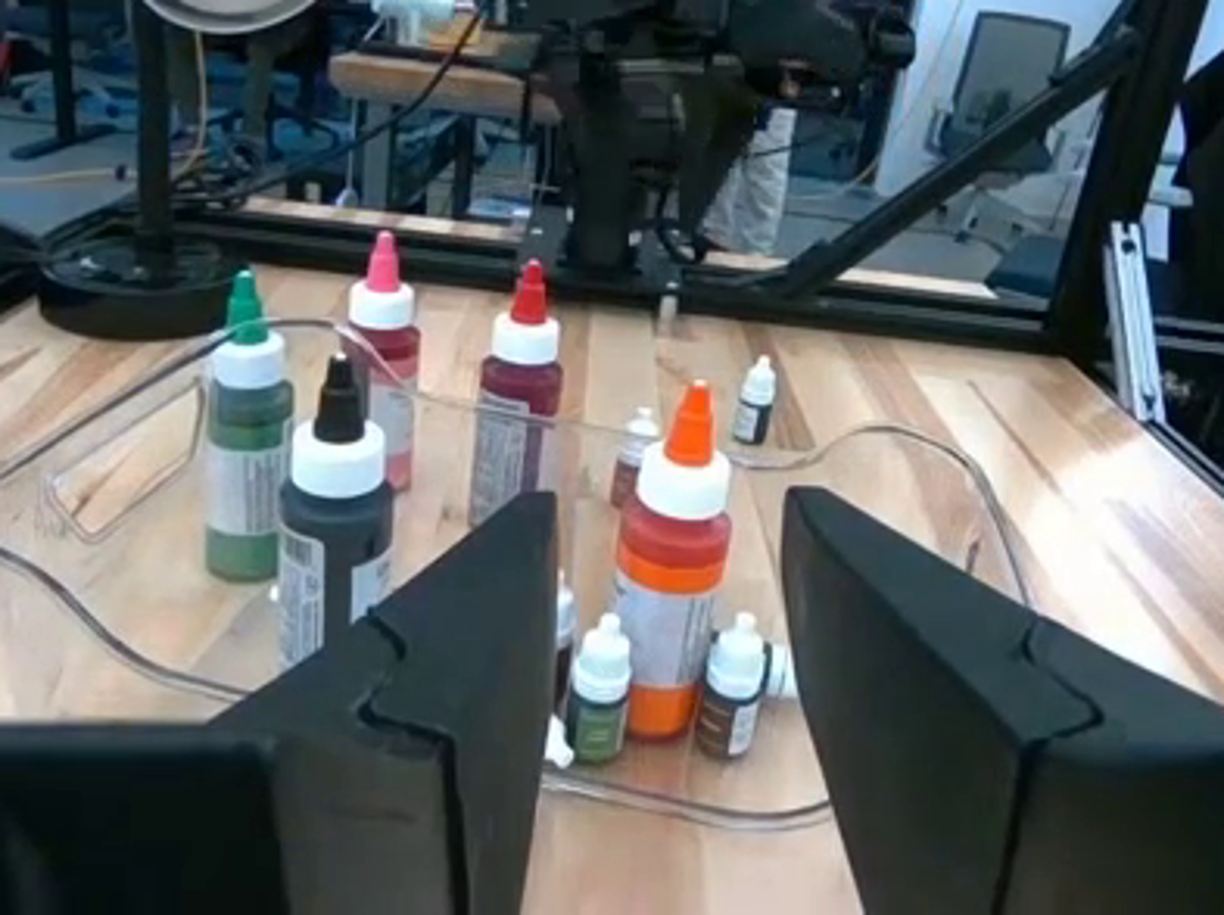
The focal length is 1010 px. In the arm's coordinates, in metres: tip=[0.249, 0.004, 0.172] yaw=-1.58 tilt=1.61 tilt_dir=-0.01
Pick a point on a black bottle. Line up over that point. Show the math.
Black bottle: pixel (334, 493)
Spot straight below the gripper: below the picture
Error right in the picture ≈ -0.068 m
Error up in the picture ≈ 0.140 m
Picture right, in the arm's axes = (cos(yaw), sin(yaw)) = (cos(-1.58), sin(-1.58)) = (-0.009, -1.000)
Picture up, in the arm's axes = (-sin(yaw), cos(yaw)) = (1.000, -0.009)
Move = error right × picture right + error up × picture up = -0.068 × (-0.009, -1.000) + 0.140 × (1.000, -0.009) = (0.141, 0.067) m
New position = tip + move = (0.249, 0.004) + (0.141, 0.067) = (0.390, 0.071) m
Length of the move = √(0.141² + 0.067²) = 0.156 m
Lined up before moving (within 0.02 m)? 0.156 ≥ 0.02, so no
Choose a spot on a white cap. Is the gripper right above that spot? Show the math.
White cap: pixel (602, 670)
Spot straight below the gripper: below the picture
Error right in the picture ≈ 0.010 m
Error up in the picture ≈ 0.174 m
Picture right, in the arm's axes = (cos(yaw), sin(yaw)) = (cos(-1.58), sin(-1.58)) = (-0.009, -1.000)
Picture up, in the arm's axes = (-sin(yaw), cos(yaw)) = (1.000, -0.009)
Move = error right × picture right + error up × picture up = 0.010 × (-0.009, -1.000) + 0.174 × (1.000, -0.009) = (0.174, -0.012) m
New position = tip + move = (0.249, 0.004) + (0.174, -0.012) = (0.423, -0.008) m
Length of the move = √(0.174² + (-0.012)²) = 0.174 m
Lined up (within 0.02 m)? 0.174 ≥ 0.02, so no
